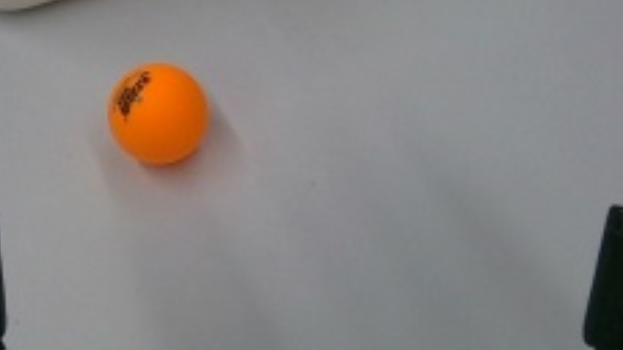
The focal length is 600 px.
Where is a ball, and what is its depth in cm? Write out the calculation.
Position in the image: (158, 114)
Edge pixels: (158, 64), (158, 166)
Span in pixels = 166 − 64 = 102 px
Physical span ≈ 4.0 cm
Distance = focal length × physical span / span in pixels = 600 × 4.0 / 102 = 23.5 cm
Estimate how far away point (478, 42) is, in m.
0.291
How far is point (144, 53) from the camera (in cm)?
28.8
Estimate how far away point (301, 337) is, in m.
0.212
